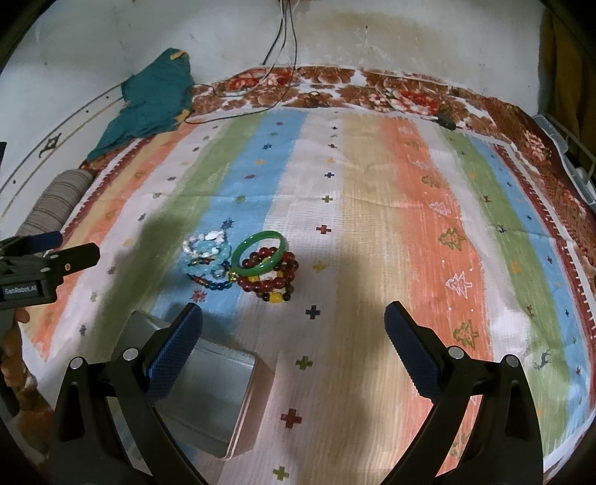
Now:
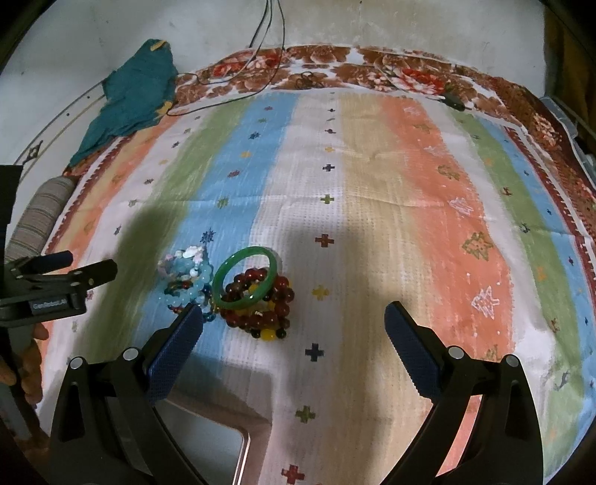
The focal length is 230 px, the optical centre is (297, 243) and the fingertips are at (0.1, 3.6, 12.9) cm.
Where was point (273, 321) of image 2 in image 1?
[281, 284]
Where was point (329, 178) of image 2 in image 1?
[329, 183]
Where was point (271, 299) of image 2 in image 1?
[280, 269]
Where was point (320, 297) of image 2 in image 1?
[319, 270]
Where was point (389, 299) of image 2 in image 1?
[374, 273]
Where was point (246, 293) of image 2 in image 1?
[260, 265]
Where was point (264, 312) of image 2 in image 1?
[274, 278]
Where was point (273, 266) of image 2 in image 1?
[282, 246]
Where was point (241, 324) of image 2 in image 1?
[254, 288]
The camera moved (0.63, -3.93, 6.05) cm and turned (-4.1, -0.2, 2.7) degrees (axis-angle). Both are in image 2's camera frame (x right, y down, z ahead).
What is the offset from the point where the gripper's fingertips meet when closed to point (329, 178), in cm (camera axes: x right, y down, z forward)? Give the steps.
In image 1: (329, 183)
Lens distortion: small
With the camera's turn undone = (329, 183) rotated by (4.1, 0.2, -2.7) degrees = (327, 164)
Shift in y = 164 − 178 = -14 px
Pixels from centre = 164 − 243 = -79 px
Depth = (focal length × move down − pixels from centre × move ahead) / shift = (230 × (-3.93) − (-79) × 6.05) / (-14) = (-903.9 − (-477.95)) / (-14) = -425.95 / (-14) = 30.4 cm
Right of the camera ≈ 4.3 cm
Down from the camera ≈ -8.9 cm
Offset = (right, down, depth) − fingertips = (4.3, -8.9, 30.4) − (0.1, 3.6, 12.9) = (4.2, -12.5, 17.5) cm
Between the fingers? no
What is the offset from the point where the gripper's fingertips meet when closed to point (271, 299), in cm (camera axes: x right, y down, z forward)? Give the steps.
In image 1: (280, 269)
Lens distortion: small
With the camera's turn undone = (280, 269) rotated by (4.1, 0.2, -2.7) degrees = (282, 253)
Shift in y = 253 − 299 = -46 px
Pixels from centre = 253 − 243 = 10 px
Depth = (focal length × move down − pixels from centre × move ahead) / shift = (230 × (-3.93) − 10 × 6.05) / (-46) = (-903.9 − 60.5) / (-46) = -964.4 / (-46) = 21.0 cm
Right of the camera ≈ -2.4 cm
Down from the camera ≈ 5.3 cm
Offset = (right, down, depth) − fingertips = (-2.4, 5.3, 21.0) − (0.1, 3.6, 12.9) = (-2.5, 1.7, 8.1) cm
Between the fingers? no
